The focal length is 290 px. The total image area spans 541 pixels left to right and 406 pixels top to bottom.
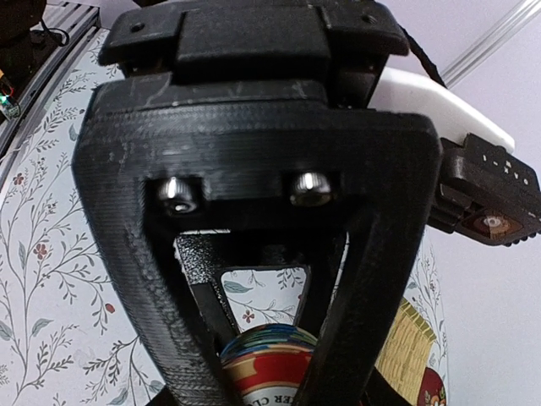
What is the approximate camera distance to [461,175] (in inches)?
3.07

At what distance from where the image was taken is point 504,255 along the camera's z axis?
1.239 feet

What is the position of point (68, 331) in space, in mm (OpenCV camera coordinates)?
(-196, 126, 211)

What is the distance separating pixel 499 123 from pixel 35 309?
75.1 centimetres

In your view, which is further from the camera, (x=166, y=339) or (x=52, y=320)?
(x=52, y=320)

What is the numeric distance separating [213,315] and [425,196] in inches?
3.32

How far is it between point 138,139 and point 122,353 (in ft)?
0.90

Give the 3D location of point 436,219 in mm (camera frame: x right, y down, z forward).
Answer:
(67, 7, 103)

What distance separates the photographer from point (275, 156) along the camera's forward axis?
0.04 metres

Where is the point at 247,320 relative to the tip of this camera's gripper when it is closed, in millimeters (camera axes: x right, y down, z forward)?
(-29, 80, 209)

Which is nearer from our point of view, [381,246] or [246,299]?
[381,246]

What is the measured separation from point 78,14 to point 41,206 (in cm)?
39.3

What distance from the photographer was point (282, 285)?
34.2 cm

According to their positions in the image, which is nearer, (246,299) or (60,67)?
(246,299)

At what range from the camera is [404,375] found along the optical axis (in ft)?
1.09

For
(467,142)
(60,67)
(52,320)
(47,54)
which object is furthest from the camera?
(60,67)

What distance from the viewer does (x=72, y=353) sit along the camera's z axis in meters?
0.20

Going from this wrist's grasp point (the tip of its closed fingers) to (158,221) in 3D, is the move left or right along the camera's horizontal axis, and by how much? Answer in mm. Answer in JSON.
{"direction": "left", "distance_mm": 20}

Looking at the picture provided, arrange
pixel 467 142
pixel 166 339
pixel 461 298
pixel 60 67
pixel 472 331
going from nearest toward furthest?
1. pixel 166 339
2. pixel 467 142
3. pixel 60 67
4. pixel 472 331
5. pixel 461 298

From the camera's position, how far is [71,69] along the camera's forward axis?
32.8 cm

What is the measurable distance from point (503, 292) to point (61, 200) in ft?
2.14

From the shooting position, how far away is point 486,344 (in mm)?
357

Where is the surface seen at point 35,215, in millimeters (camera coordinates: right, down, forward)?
(-254, 15, 238)

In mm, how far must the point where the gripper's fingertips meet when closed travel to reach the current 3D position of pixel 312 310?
20

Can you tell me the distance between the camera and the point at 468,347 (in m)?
0.39

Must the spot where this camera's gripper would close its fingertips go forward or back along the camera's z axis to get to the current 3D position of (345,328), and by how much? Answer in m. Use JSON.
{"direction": "back", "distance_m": 0.048}

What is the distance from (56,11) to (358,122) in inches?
24.66
